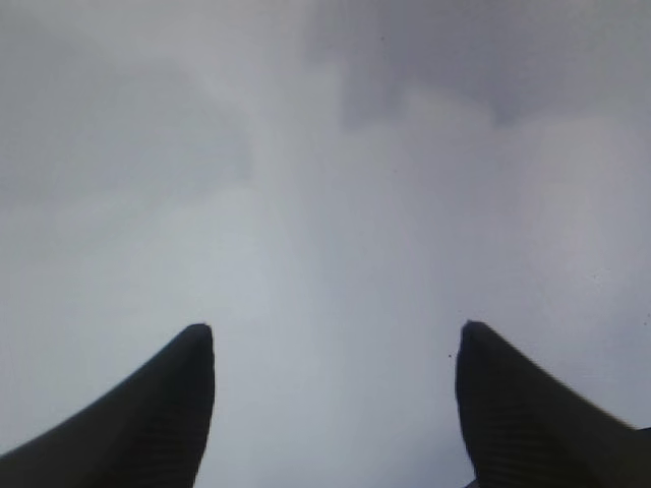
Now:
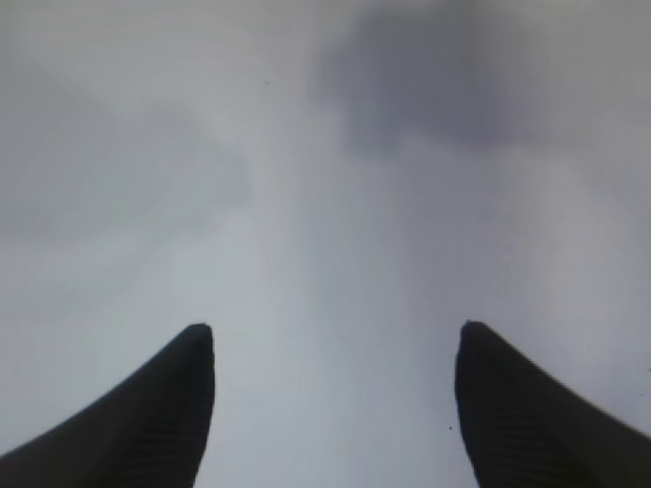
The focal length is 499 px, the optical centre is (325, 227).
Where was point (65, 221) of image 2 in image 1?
[47, 143]
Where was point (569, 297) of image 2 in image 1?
[577, 224]
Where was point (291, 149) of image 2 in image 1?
[286, 65]
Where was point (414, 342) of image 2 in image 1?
[415, 271]
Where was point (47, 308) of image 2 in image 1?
[34, 236]
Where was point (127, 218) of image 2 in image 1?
[112, 140]
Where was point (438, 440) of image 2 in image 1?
[438, 368]
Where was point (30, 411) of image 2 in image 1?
[23, 340]
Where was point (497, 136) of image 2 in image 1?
[511, 50]
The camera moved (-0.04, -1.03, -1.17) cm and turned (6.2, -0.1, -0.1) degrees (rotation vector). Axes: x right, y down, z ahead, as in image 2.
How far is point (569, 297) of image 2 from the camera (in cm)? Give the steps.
Match in image 1: (577, 224)
Lens distortion: small
Corrected for the turn = (577, 224) rotated by (-6.2, 0.1, 0.1) degrees = (579, 279)
Disparity in y = 279 - 297 = -18 px
Pixels from centre = 279 - 227 = 52 px
Depth = (focal length * move down - pixels from centre * move ahead) / disparity = (499 * (-1.03) - 52 * (-1.17)) / (-18) = (-513.97 - (-60.84)) / (-18) = -453.13 / (-18) = 25.2 cm
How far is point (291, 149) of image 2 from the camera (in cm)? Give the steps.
Match in image 1: (286, 65)
Lens distortion: small
Corrected for the turn = (286, 65) rotated by (-6.2, 0.1, 0.1) degrees = (288, 123)
Disparity in y = 123 - 149 = -26 px
Pixels from centre = 123 - 227 = -104 px
Depth = (focal length * move down - pixels from centre * move ahead) / disparity = (499 * (-1.03) - (-104) * (-1.17)) / (-26) = (-513.97 - 121.68) / (-26) = -635.65 / (-26) = 24.4 cm
